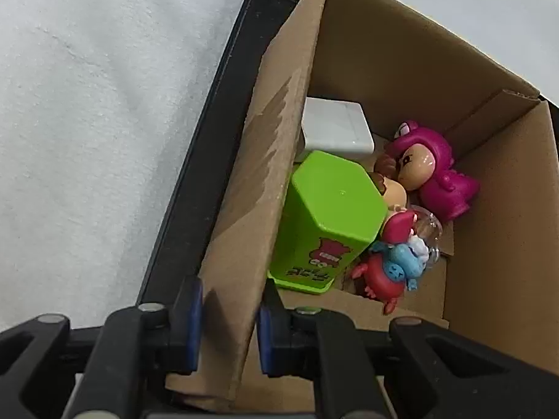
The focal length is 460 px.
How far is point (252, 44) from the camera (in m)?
0.301
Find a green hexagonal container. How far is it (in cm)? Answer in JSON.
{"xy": [328, 219], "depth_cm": 18.6}
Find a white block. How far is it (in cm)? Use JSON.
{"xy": [337, 130], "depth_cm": 24.9}
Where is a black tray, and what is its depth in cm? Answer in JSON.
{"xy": [211, 139], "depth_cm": 25.5}
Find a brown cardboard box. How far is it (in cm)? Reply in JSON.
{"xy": [506, 237], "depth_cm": 21.9}
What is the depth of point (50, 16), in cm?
26.5
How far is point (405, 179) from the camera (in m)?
0.256
